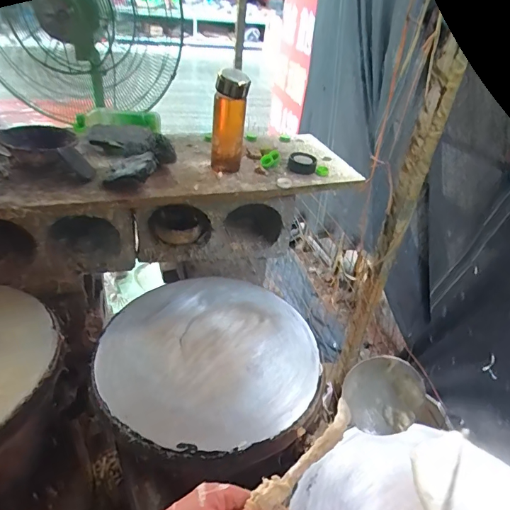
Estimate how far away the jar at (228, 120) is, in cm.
87.5
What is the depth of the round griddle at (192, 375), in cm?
69.0
